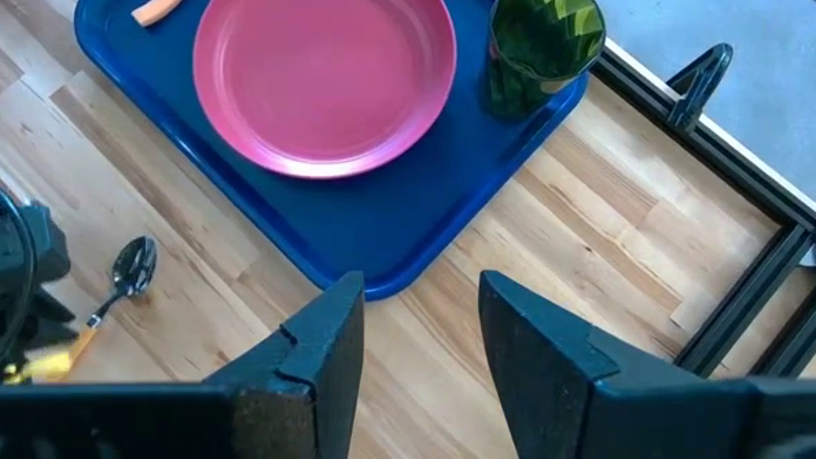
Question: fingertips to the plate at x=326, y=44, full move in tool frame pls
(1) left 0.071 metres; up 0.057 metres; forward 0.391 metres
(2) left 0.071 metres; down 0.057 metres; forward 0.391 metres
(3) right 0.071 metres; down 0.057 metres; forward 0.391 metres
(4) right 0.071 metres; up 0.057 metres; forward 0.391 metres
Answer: 1

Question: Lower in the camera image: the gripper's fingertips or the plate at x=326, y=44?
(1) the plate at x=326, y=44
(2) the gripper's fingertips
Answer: 2

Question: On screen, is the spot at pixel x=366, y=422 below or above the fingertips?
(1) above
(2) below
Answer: 2

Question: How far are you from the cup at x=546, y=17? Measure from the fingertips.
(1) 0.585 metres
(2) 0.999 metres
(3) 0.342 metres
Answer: 3

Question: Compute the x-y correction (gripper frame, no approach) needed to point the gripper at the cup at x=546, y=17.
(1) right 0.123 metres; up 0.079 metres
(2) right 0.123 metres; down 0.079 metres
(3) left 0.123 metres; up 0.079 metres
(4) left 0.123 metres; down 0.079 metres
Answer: 1

